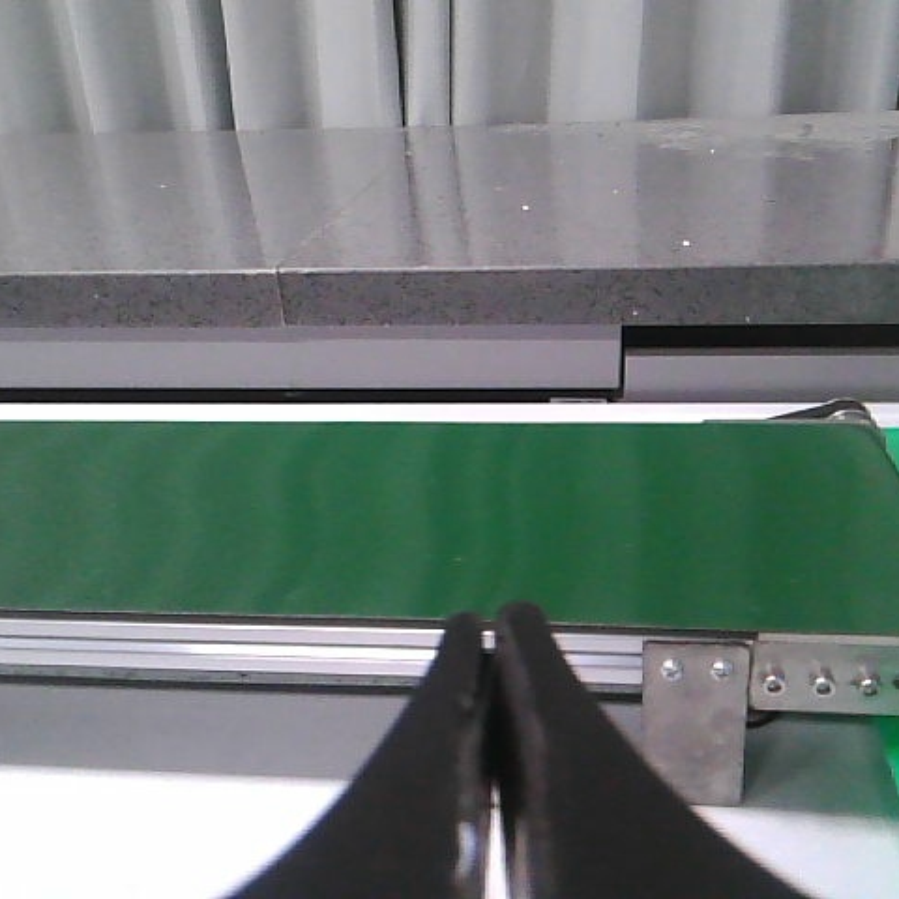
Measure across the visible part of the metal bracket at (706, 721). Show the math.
True size ≈ 3.3 cm
Edge pixels: (640, 717), (745, 724)
Size in pixels = √((745 − 640)² + (724 − 717)²) = 105 px
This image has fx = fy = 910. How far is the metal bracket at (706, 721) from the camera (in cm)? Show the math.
Depth = focal length × true size / size in pixels = 910 × 3.3 / 105 = 28.6 cm
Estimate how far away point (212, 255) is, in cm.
61.5
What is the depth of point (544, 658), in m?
0.098
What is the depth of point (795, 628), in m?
0.291
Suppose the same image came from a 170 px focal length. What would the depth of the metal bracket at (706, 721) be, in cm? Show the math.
Depth = focal length × true size / size in pixels = 170 × 3.3 / 105 = 5.3 cm
